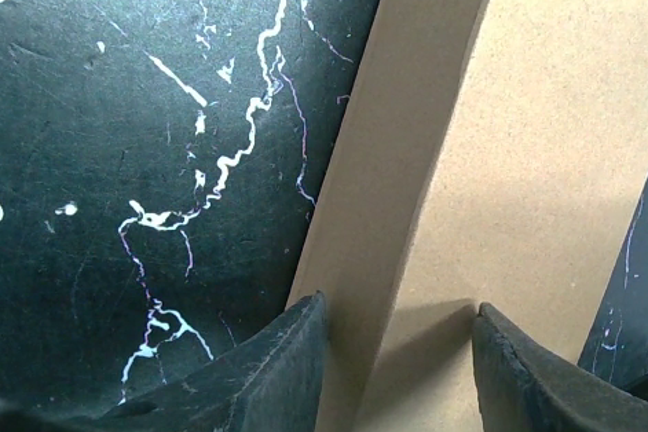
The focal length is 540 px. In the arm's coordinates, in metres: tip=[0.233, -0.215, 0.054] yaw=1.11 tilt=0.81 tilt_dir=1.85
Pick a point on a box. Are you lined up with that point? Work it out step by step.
Box: pixel (537, 35)
Going straight down, the gripper lands at: (396, 312)
Offset right in the image ≈ 0.034 m
Offset up in the image ≈ 0.071 m
Image right, in the arm's axes = (cos(yaw), sin(yaw)) = (cos(1.11), sin(1.11)) = (0.445, 0.896)
Image up, in the arm's axes = (-sin(yaw), cos(yaw)) = (-0.896, 0.445)
Move = offset right × image right + offset up × image up = 0.034 × (0.445, 0.896) + 0.071 × (-0.896, 0.445) = (-0.048, 0.062) m
Target = tip + move = (0.233, -0.215) + (-0.048, 0.062) = (0.185, -0.153) m
Length of the move = √((-0.048)² + 0.062²) = 0.078 m
Lined up (within 0.02 m)? 0.078 ≥ 0.02, so no
